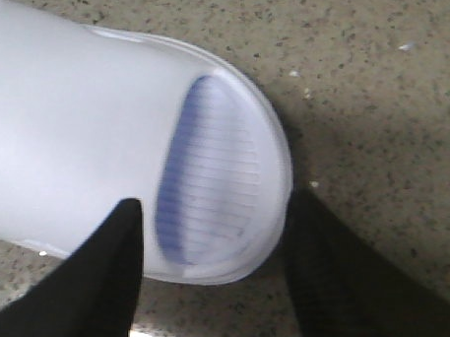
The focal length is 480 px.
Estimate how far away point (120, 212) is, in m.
0.10
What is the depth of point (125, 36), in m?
0.21
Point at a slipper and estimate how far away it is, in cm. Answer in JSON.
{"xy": [39, 118], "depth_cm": 17.0}
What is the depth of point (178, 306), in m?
0.20
